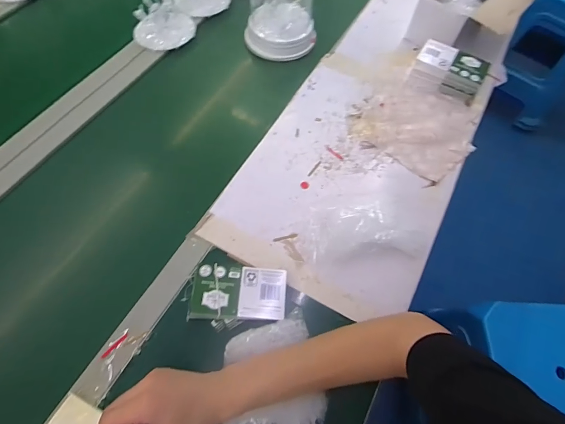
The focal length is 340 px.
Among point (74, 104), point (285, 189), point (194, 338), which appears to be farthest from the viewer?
point (74, 104)

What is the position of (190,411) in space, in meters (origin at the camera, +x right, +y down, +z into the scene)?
(-0.095, 0.207, 0.353)

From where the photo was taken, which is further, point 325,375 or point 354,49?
point 354,49

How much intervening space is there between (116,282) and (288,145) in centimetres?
68.4

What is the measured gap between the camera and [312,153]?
620 mm

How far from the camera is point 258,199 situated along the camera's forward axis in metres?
0.566

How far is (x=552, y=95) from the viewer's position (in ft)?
5.052

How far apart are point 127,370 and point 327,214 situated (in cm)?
34.2

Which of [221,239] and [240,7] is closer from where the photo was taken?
[221,239]

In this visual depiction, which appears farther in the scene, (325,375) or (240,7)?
(240,7)

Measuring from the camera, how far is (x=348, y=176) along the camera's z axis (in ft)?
1.969

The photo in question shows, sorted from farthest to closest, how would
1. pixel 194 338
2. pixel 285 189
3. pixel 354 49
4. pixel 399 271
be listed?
pixel 354 49
pixel 285 189
pixel 399 271
pixel 194 338

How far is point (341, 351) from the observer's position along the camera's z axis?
412mm

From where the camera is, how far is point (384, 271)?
0.505 meters

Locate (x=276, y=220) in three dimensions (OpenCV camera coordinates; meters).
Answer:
(-0.010, 0.014, 0.553)

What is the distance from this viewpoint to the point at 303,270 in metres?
0.508

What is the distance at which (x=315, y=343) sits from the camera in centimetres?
41.7

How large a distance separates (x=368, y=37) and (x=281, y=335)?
69.2cm

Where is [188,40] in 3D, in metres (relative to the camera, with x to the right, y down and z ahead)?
(-0.207, -0.376, 0.748)

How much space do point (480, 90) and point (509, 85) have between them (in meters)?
1.223

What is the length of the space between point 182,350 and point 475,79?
69.4 cm

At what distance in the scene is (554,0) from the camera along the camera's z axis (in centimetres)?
132.1

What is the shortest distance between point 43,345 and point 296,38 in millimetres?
969
